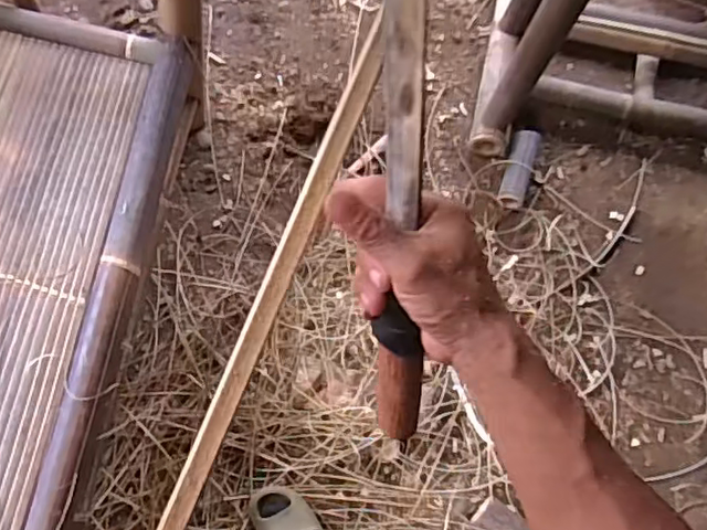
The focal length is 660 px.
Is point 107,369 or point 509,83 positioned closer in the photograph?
point 107,369

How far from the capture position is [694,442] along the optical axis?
147.3 cm

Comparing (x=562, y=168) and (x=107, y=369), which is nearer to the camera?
(x=107, y=369)

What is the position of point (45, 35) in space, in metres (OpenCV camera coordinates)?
(-0.570, -0.419, 1.199)

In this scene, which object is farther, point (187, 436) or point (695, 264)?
point (695, 264)

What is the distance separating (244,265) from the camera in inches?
56.74

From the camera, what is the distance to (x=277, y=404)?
1.333 meters

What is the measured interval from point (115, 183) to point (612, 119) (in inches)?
44.51

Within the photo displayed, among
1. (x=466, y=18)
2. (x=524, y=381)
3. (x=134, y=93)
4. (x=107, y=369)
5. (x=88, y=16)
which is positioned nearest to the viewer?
(x=524, y=381)

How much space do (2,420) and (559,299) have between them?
3.845ft

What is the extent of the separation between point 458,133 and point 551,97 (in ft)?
0.706

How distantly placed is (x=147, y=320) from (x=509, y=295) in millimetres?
811

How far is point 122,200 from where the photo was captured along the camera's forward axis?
1122 mm

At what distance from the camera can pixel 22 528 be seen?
92.7cm

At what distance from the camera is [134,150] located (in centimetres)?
115.6

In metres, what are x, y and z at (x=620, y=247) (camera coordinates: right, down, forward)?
(0.596, -0.030, 1.584)

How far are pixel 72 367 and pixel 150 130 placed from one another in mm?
444

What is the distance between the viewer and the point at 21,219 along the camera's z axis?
3.532 ft

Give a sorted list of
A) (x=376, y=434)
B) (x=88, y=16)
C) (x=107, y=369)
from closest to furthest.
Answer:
(x=107, y=369), (x=376, y=434), (x=88, y=16)

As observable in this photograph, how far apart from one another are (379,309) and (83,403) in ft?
2.522

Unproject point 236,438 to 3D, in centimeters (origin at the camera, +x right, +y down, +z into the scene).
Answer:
(-24.4, 36.2, 130.8)

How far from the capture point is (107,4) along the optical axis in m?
1.574

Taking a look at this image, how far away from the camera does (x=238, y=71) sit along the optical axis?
5.222ft
